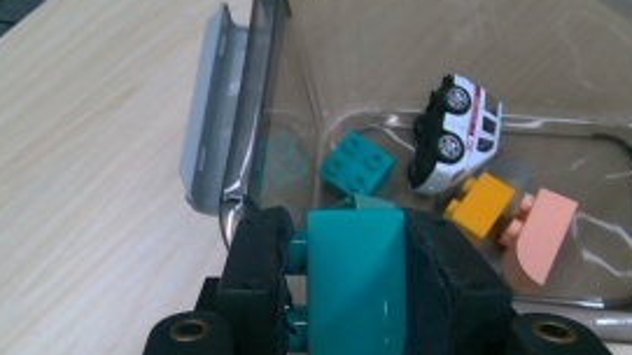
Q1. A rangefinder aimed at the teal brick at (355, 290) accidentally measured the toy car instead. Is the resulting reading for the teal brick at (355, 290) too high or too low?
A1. too high

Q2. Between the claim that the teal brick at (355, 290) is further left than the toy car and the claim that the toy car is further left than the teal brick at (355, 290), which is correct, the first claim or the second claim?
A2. the first claim

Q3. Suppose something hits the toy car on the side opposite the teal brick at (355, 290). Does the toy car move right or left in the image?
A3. left

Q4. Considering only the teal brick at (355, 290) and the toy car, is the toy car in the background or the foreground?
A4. the background

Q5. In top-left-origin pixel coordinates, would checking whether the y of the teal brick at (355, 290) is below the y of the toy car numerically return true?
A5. no

